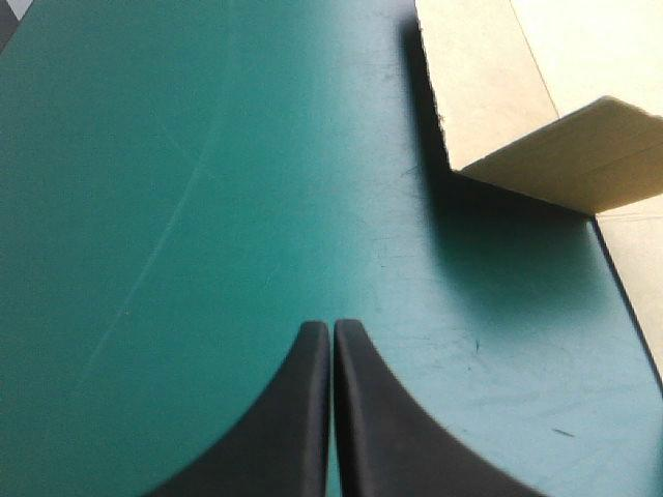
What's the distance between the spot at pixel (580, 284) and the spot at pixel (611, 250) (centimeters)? The 3D distance between the spot at pixel (580, 284) and the spot at pixel (611, 250) comes to 3.0 centimeters.
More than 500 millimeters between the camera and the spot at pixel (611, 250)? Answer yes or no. No
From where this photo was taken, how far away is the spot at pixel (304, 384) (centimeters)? From the lens, the spot at pixel (304, 384) is about 8.7 centimeters away.
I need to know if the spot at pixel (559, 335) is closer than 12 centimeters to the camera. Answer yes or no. No
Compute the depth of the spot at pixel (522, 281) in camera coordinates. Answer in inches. Along the camera's viewing axis, the spot at pixel (522, 281) is 11.1 inches out.
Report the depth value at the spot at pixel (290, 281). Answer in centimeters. The camera sees the spot at pixel (290, 281) at a depth of 29.4 centimeters.
